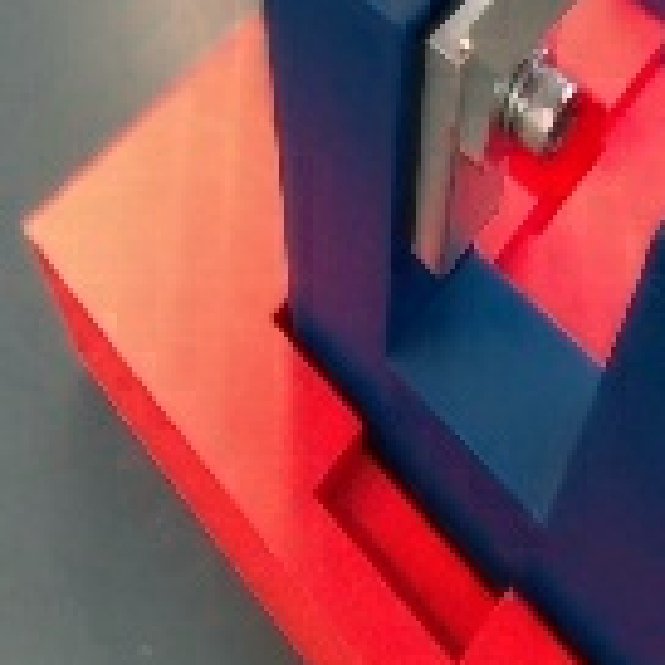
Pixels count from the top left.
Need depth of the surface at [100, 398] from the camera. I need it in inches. 9.4 inches.
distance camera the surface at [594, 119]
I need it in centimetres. 21.6 centimetres.
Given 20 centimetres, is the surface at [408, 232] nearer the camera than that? Yes.
